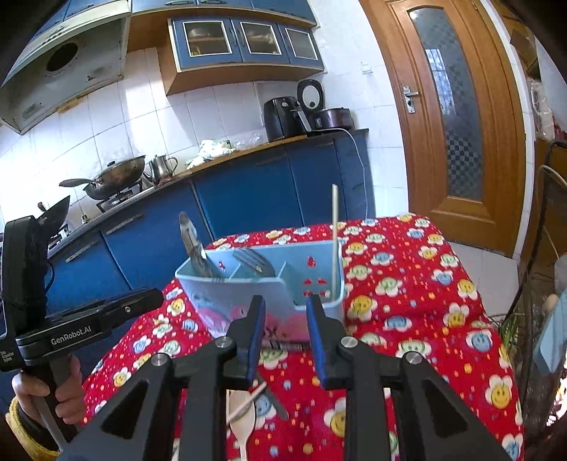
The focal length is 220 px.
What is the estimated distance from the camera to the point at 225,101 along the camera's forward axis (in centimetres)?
115.4

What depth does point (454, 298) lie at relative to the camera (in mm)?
219

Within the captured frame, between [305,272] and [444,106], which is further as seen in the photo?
[444,106]

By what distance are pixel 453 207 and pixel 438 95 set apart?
2.350 ft

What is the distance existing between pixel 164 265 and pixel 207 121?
93.9 cm

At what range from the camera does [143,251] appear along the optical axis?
64.9 centimetres

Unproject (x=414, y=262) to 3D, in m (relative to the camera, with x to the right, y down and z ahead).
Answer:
(0.211, 0.025, 0.306)

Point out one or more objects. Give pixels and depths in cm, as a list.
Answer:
- wooden spoon [242,422]: 15.7 cm

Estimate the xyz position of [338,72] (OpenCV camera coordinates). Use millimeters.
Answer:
(396, -1276, 1178)

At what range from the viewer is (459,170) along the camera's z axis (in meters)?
0.941

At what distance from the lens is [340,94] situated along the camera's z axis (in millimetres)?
1287

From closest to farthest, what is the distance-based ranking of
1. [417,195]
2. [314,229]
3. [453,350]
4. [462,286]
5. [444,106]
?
1. [453,350]
2. [462,286]
3. [314,229]
4. [444,106]
5. [417,195]

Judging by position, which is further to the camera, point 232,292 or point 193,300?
point 193,300

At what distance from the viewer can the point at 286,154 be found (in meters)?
0.951

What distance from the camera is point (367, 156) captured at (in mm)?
1401

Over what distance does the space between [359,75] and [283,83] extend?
1.966 feet

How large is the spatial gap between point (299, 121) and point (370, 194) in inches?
30.02

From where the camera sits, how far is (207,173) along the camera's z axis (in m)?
0.743
